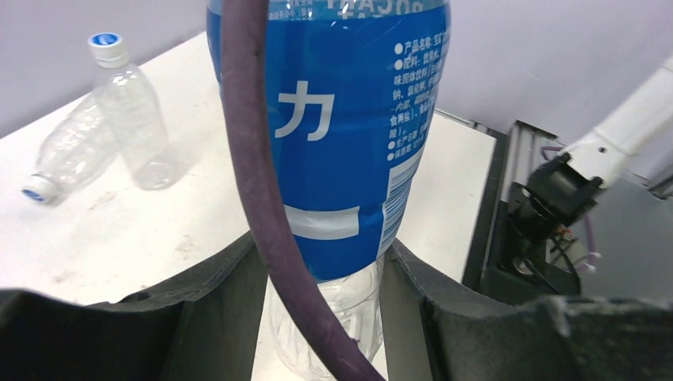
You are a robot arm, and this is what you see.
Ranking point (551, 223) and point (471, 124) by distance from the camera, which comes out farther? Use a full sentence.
Between point (551, 223) and point (471, 124), the one lying at greater depth is point (471, 124).
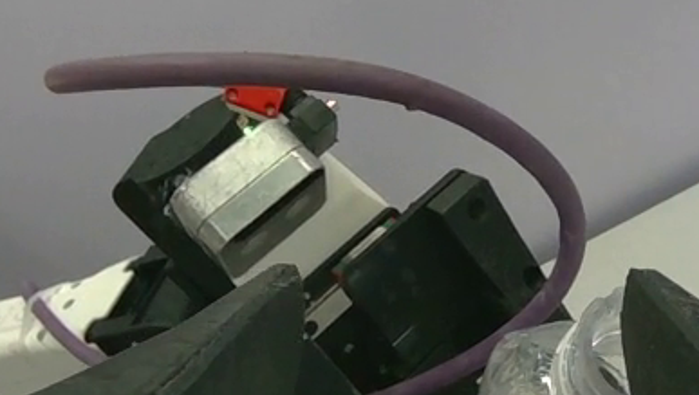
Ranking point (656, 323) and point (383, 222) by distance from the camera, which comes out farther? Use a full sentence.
Between point (656, 323) and point (383, 222), the one lying at greater depth is point (383, 222).
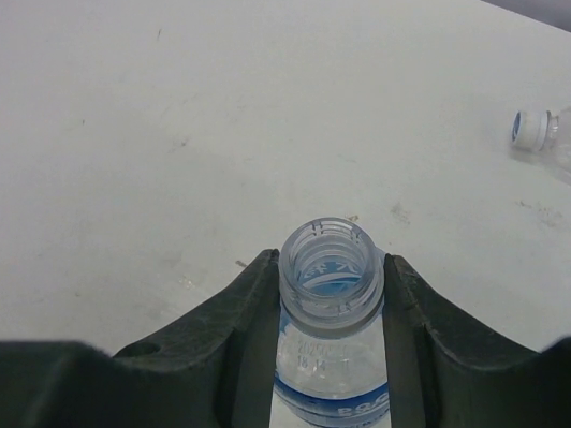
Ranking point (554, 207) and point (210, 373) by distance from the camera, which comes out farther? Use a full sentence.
Between point (554, 207) and point (210, 373), the one lying at greater depth is point (554, 207).
